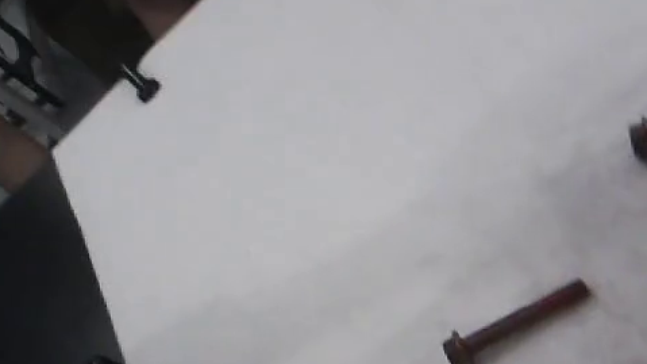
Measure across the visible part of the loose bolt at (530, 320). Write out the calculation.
True size ≈ 7.5 cm
Edge pixels: (446, 357), (591, 294)
Apparent size = √((591 − 446)² + (357 − 294)²) = 158 px
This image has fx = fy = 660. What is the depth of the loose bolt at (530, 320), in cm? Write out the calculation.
Depth = focal length × true size / apparent size = 660 × 7.5 / 158 = 31.3 cm
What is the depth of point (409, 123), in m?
0.420
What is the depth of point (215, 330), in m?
0.429
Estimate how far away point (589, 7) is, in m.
0.389
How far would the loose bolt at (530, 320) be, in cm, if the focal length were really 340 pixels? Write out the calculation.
Depth = focal length × true size / apparent size = 340 × 7.5 / 158 = 16.1 cm
